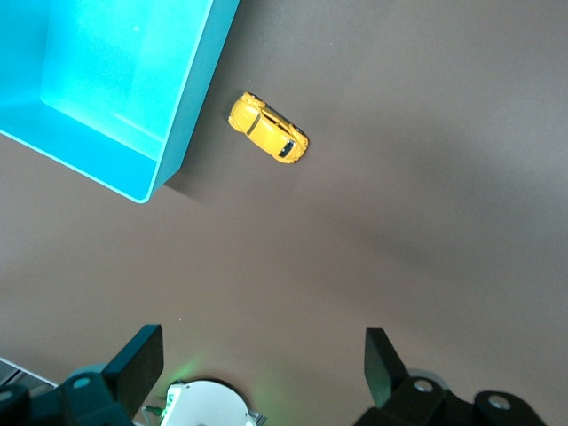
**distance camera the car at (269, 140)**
416 millimetres.

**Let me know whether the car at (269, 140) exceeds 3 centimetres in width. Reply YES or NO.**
YES.

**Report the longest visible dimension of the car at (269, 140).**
104 millimetres.

